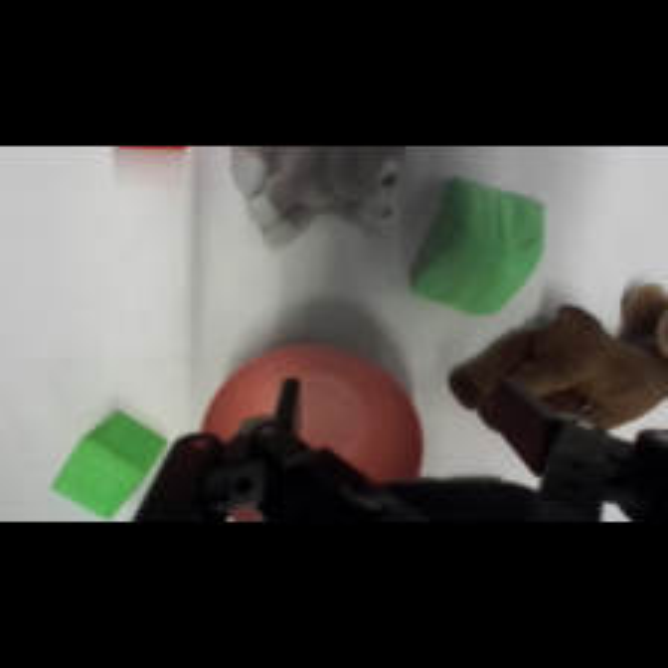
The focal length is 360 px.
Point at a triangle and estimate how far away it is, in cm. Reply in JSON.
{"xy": [478, 246], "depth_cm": 26.1}
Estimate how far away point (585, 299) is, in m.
0.317
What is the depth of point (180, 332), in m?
0.325
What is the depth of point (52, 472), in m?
0.357
